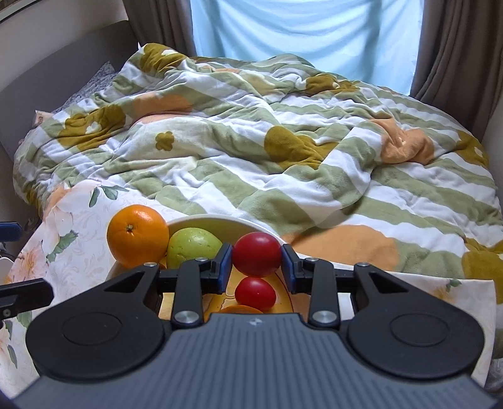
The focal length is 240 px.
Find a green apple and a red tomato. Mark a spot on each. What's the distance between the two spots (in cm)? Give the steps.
Green apple: at (191, 245), depth ≈ 18.6 cm
Red tomato: at (255, 292), depth ≈ 18.0 cm
Difference in the image plane ≈ 6.5 cm
Depth difference = 18.6 - 18.0 = 0.6 cm
Distance = sqrt(difference in the image plane^2 + depth difference^2) = sqrt(6.5^2 + 0.6^2) = 6.5 cm
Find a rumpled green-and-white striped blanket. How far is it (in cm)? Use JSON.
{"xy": [283, 158], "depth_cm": 56.7}
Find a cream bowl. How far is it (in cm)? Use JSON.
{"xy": [204, 220], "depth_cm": 22.4}
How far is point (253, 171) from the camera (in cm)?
57.8
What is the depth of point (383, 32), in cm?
84.1
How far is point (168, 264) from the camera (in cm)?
18.5
